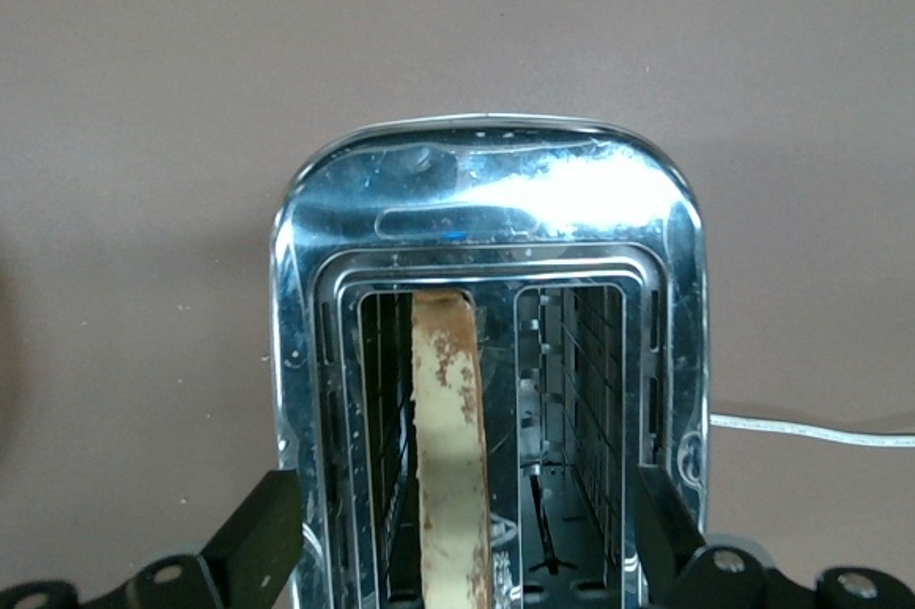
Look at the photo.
Question: do i go right to grab the chrome toaster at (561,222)? Return a boolean.
Answer: True

Question: I need the approach-axis distance from the fingertips to the chrome toaster. Answer in cm.
Answer: 4.1

Question: How much up or down, in gripper terms, separates the jaws' aim from the chrome toaster? Answer in cm. Use signs: + is down.
Answer: -6.8

